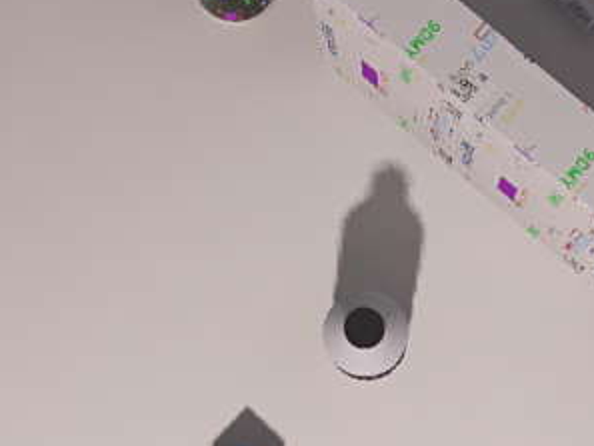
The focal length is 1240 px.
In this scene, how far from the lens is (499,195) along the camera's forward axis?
1.007m

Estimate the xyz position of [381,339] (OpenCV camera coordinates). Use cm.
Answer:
(6.1, 8.4, 89.9)

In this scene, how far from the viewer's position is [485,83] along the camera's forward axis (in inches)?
33.89

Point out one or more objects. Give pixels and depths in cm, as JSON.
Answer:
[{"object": "box", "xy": [489, 109], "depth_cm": 85.7}, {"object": "battery", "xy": [575, 1], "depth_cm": 105.4}]

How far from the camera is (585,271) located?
1.004 meters

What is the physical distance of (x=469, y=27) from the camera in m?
0.869

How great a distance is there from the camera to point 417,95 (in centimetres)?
93.5

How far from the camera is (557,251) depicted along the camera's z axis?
3.345ft

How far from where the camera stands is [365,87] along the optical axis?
1.043 m

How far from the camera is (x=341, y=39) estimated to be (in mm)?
967
